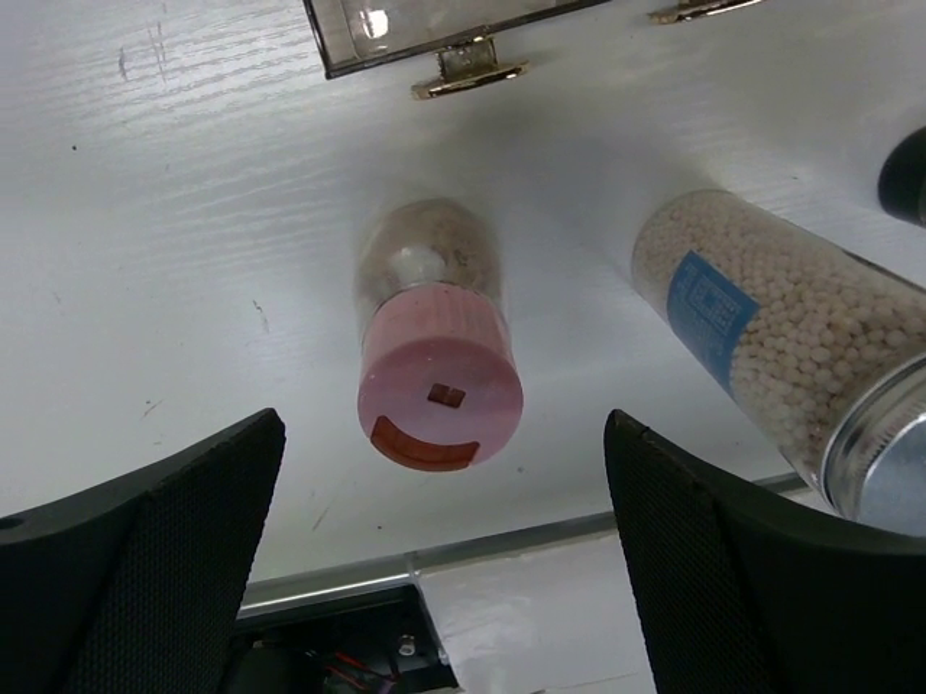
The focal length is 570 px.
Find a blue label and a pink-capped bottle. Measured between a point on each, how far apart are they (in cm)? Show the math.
Blue label: at (709, 310), depth ≈ 19.1 cm
Pink-capped bottle: at (442, 398), depth ≈ 15.6 cm
Difference in the image plane ≈ 9.3 cm
Depth difference = 19.1 − 15.6 = 3.5 cm
Distance = √(difference in the image plane² + depth difference²) = √(9.3² + 3.5²) = 9.9 cm
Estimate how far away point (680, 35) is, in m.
0.213
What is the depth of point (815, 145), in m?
0.237
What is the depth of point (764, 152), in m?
0.237
